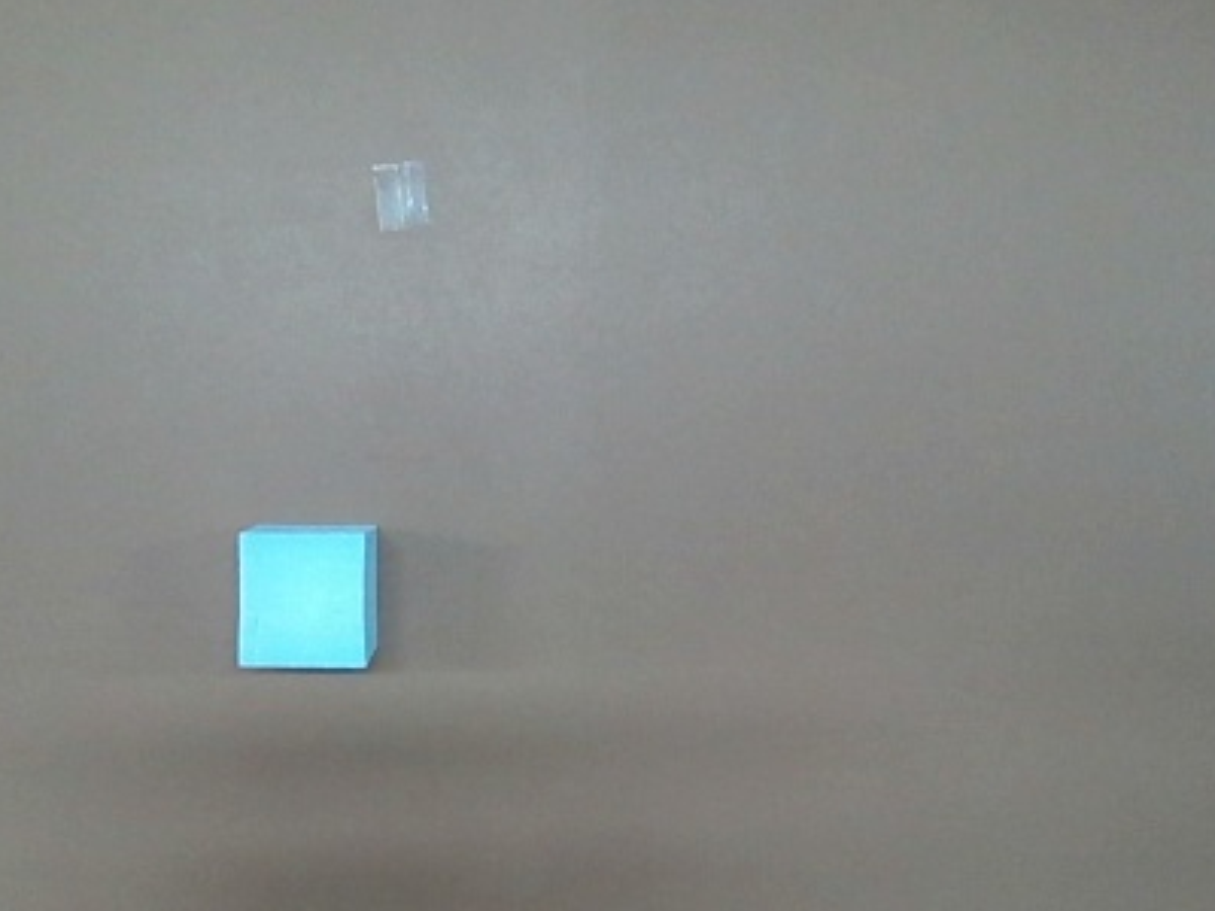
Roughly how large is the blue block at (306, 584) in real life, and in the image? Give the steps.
True span ≈ 6.5 cm
Endpoints: (306, 526), (306, 669)
Span in the image = 669 - 526 = 143 px
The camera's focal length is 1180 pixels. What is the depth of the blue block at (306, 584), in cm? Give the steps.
Depth = focal length * true span / span in the image = 1180 * 6.5 / 143 = 53.6 cm
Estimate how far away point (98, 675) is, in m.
0.602
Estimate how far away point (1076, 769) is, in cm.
61.2
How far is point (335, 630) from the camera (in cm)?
53.6
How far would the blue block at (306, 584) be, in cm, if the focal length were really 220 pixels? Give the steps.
Depth = focal length * true span / span in the image = 220 * 6.5 / 143 = 10.0 cm
